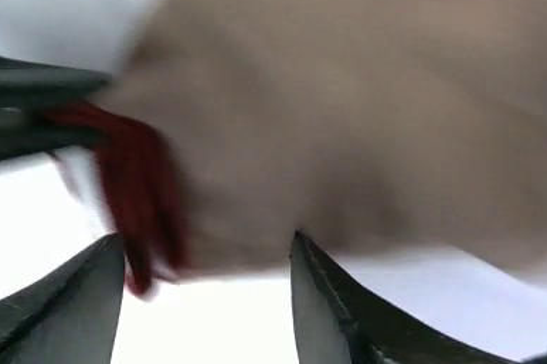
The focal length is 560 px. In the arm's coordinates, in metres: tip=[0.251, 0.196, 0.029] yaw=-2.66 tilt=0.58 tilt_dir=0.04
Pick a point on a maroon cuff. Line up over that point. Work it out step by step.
Maroon cuff: at (136, 190)
Going straight down, the gripper lands at: (235, 215)
Offset right in the picture ≈ -0.027 m
Offset up in the picture ≈ 0.004 m
Picture right, in the arm's axes = (cos(yaw), sin(yaw)) = (cos(-2.66), sin(-2.66)) = (-0.886, -0.463)
Picture up, in the arm's axes = (-sin(yaw), cos(yaw)) = (0.463, -0.886)
Move = offset right · picture right + offset up · picture up = -0.027 · (-0.886, -0.463) + 0.004 · (0.463, -0.886) = (0.026, 0.009) m
Target = tip + move = (0.251, 0.196) + (0.026, 0.009) = (0.277, 0.205) m
Distance to move = √(0.026² + 0.009²) = 0.028 m
Lined up already (within 0.02 m)? 0.028 ≥ 0.02, so no
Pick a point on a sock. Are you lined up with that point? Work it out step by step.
Sock: at (398, 55)
Going straight down, the gripper lands at: (235, 215)
Offset right in the picture ≈ 0.037 m
Offset up in the picture ≈ 0.055 m
Picture right, in the arm's axes = (cos(yaw), sin(yaw)) = (cos(-2.66), sin(-2.66)) = (-0.886, -0.463)
Picture up, in the arm's axes = (-sin(yaw), cos(yaw)) = (0.463, -0.886)
Move = offset right · picture right + offset up · picture up = 0.037 · (-0.886, -0.463) + 0.055 · (0.463, -0.886) = (-0.007, -0.066) m
Target = tip + move = (0.251, 0.196) + (-0.007, -0.066) = (0.244, 0.130) m
Distance to move = √((-0.007)² + (-0.066)²) = 0.066 m
Lined up (within 0.02 m)? 0.066 ≥ 0.02, so no
